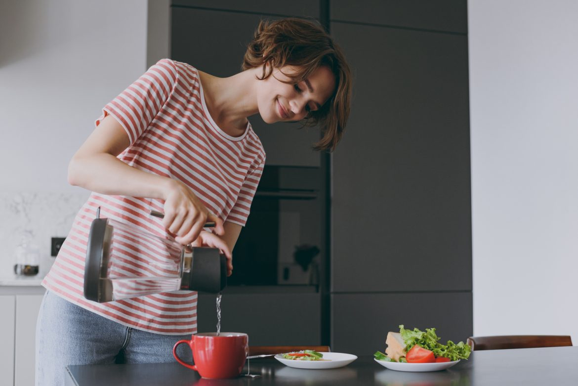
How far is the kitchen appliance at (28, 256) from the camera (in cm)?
265.6
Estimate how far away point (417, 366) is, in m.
1.070
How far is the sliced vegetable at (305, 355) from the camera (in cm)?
113.6
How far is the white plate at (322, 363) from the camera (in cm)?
107.8
